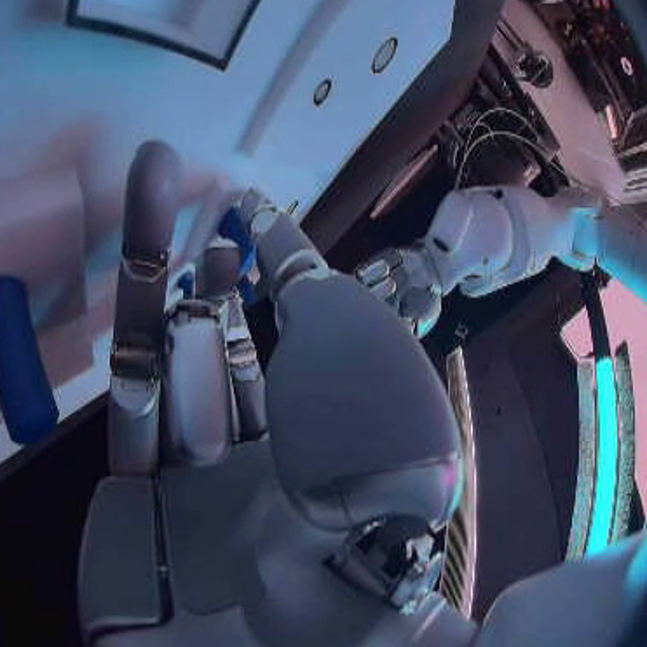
Along the viewing direction, how far away is the surface at (108, 227)? Give it in cm.
6.4 centimetres
Of the surface at (466, 494) and the surface at (318, 110), is the latter farther from the camera? Reply YES or NO.
NO
Which is the more distant of the surface at (274, 161) and the surface at (419, 88)?
the surface at (419, 88)
What's the depth to the surface at (330, 154)? Give it in cm.
16.8 centimetres
